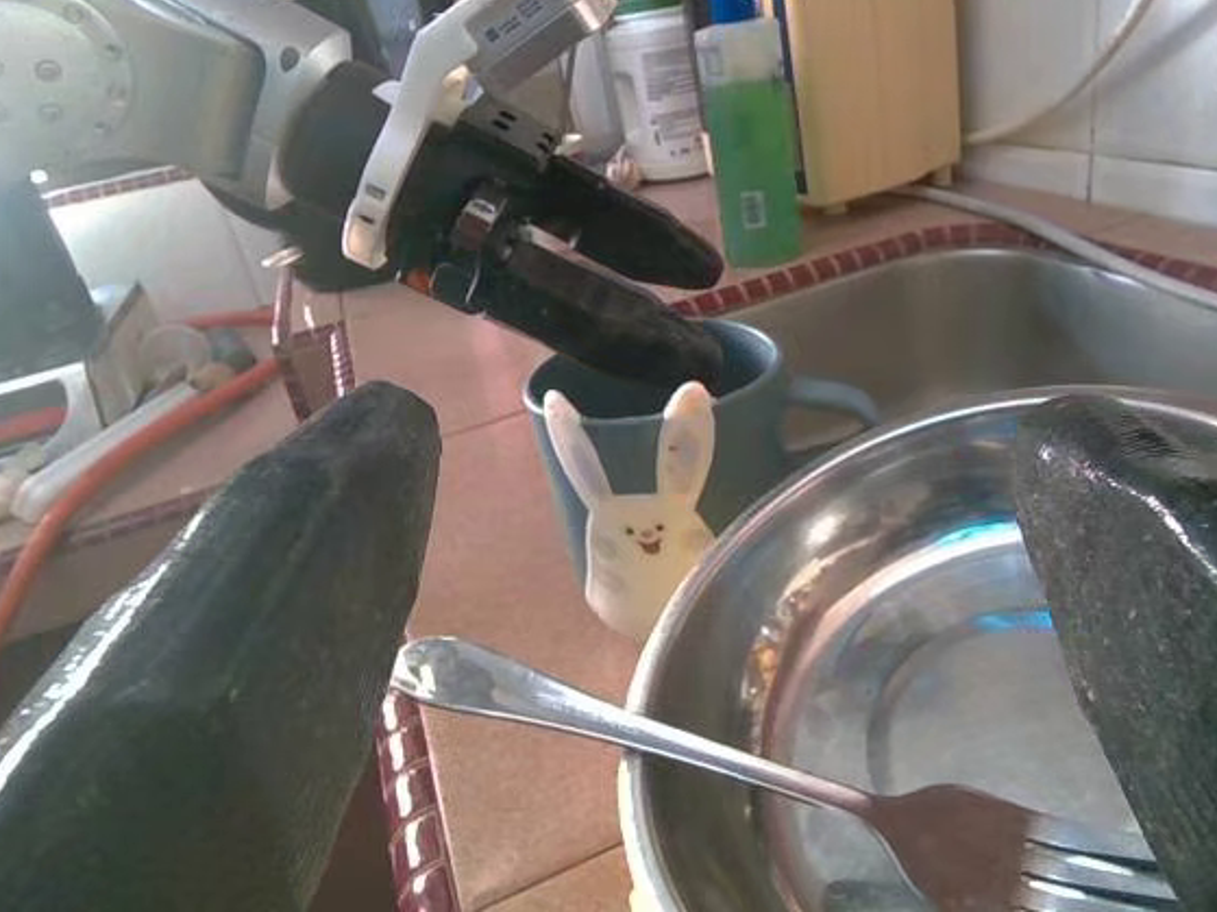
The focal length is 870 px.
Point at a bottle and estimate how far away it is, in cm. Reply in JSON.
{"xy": [747, 101], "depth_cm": 61.5}
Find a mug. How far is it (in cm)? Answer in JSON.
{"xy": [734, 477], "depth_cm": 25.9}
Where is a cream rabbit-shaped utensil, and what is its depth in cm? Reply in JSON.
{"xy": [647, 540], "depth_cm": 26.3}
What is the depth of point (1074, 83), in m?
0.636
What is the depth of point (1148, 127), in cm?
60.6
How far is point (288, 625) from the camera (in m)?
0.062
